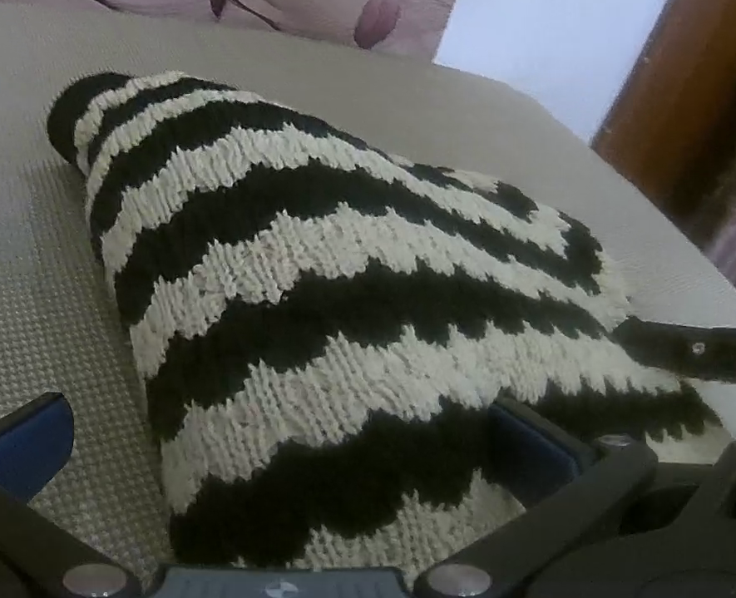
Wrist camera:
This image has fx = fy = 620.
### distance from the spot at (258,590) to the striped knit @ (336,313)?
8 centimeters.

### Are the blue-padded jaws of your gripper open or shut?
open

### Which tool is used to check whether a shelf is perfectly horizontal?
a spirit level

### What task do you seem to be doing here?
folding or handling a knitted item

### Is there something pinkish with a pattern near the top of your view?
Yes, there is a pinkish patterned area at the top.

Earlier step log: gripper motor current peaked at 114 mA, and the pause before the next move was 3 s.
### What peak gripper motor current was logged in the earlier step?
114 mA

